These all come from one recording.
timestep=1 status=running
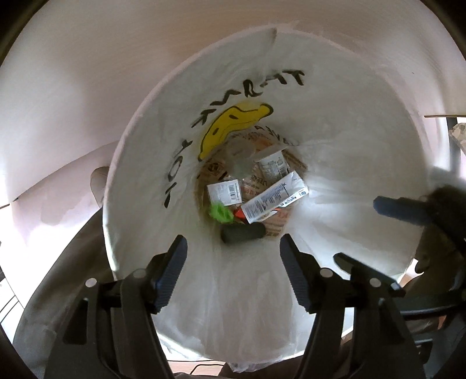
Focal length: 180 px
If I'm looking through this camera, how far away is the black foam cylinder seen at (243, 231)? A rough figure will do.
Estimated at 31 centimetres.

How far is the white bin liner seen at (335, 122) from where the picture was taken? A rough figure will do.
Maybe 14 centimetres.

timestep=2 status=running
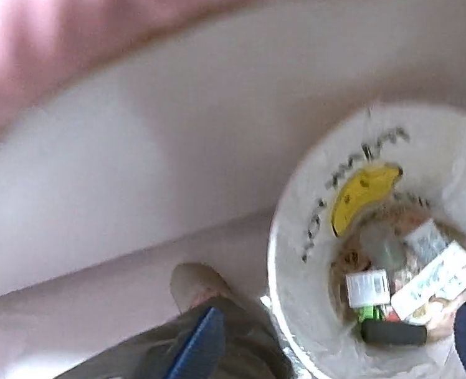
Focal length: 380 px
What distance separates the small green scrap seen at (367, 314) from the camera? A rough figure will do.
Maybe 46 centimetres.

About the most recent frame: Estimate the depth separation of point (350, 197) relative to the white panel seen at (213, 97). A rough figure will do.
Roughly 13 centimetres farther from the camera.

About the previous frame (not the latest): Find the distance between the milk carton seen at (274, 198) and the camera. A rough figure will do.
It's 30 centimetres away.

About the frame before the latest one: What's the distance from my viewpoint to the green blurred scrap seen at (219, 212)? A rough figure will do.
31 centimetres, roughly.

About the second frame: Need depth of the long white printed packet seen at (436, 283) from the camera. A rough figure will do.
Its depth is about 43 centimetres.

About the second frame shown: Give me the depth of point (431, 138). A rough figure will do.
Around 31 centimetres.

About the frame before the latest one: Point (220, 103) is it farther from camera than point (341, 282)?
yes

